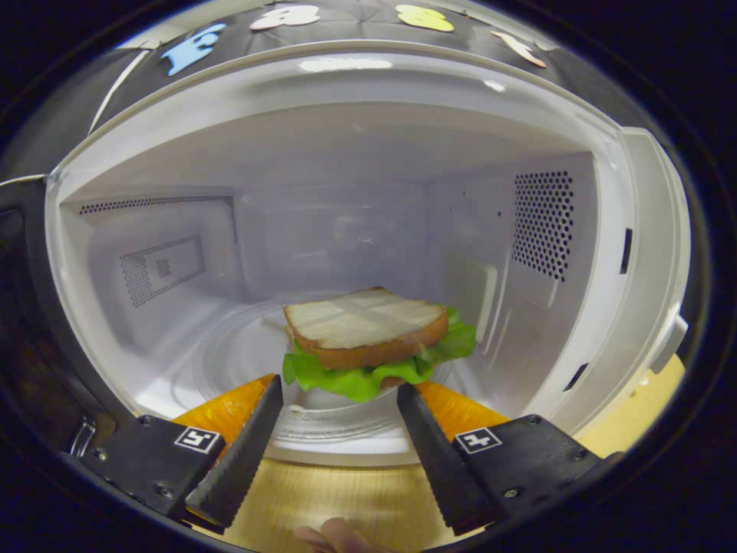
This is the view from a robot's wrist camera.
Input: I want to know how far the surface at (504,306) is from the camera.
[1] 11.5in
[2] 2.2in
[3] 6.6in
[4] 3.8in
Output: 3
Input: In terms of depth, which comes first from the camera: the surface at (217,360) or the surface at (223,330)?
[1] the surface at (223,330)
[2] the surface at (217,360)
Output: 2
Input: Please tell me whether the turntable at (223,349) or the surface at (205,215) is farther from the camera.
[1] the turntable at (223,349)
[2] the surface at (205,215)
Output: 2
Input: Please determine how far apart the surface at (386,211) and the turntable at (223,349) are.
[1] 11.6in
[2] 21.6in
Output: 1
